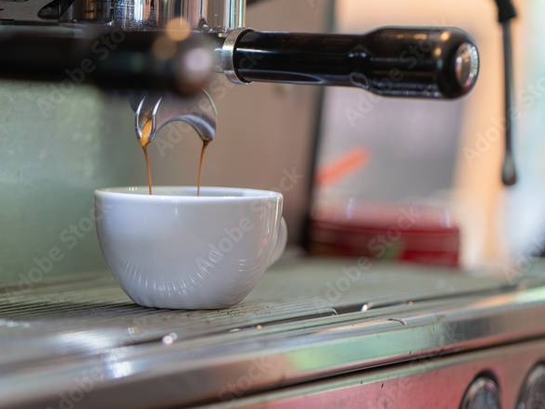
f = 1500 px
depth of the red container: 1.079 m
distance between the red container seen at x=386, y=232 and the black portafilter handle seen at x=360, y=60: 0.351 m
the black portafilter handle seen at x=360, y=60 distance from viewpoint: 0.749 m
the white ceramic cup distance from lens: 0.792 m
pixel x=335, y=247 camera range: 1.066 m
